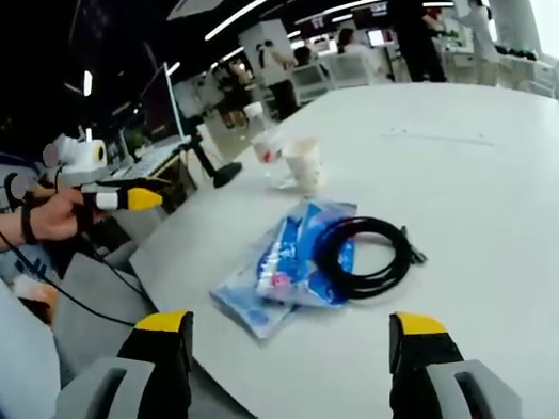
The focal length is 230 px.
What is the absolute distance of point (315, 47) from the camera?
9.262 ft

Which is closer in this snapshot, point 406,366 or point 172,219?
point 406,366

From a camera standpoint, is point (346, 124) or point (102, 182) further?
point (346, 124)

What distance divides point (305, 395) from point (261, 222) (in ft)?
0.952

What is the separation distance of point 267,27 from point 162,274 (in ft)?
17.803

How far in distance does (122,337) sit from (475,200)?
56.6 cm

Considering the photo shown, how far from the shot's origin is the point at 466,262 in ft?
0.612

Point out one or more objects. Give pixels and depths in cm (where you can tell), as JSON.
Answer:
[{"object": "flat blue plastic packet", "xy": [284, 263], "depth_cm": 27.2}, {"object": "coiled black cable", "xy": [364, 256]}]

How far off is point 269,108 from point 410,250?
156.75 inches

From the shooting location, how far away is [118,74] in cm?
313.6

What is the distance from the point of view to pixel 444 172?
30.8 centimetres

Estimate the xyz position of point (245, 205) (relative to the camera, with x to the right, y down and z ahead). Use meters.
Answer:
(-0.069, -0.009, 0.466)

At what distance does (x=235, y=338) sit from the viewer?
23.8 cm

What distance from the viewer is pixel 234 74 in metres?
3.627

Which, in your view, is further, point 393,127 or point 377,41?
point 377,41

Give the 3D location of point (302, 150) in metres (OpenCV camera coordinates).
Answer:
(0.042, -0.108, 0.405)

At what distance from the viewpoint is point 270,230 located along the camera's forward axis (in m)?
0.362

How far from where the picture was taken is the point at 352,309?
0.215 meters
